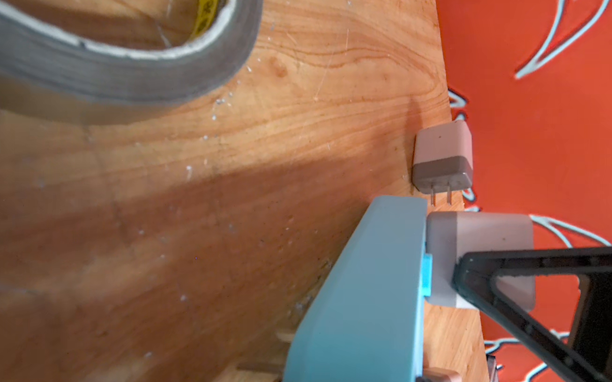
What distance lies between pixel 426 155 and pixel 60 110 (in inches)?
8.73

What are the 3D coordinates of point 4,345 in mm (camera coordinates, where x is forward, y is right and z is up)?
(67, -57, -28)

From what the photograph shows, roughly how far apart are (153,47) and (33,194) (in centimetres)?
4.5

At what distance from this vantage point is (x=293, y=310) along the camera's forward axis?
0.407 ft

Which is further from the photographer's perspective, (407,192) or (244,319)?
(407,192)

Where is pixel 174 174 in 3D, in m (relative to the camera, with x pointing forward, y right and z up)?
(0.095, -0.036, 0.004)

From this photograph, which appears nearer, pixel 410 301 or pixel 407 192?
pixel 410 301

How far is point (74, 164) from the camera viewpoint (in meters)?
0.079

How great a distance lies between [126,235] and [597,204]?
47.4 centimetres

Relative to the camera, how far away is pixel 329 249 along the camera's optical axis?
0.146 m

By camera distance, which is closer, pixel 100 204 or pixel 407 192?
pixel 100 204

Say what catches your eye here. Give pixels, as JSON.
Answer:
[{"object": "strip", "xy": [352, 333]}]

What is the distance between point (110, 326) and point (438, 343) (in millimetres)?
243

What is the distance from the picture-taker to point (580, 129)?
336 mm

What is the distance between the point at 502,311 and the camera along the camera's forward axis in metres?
0.142

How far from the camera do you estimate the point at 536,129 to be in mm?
363

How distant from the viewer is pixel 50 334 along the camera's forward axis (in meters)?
0.071

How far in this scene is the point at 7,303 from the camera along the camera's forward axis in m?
0.068
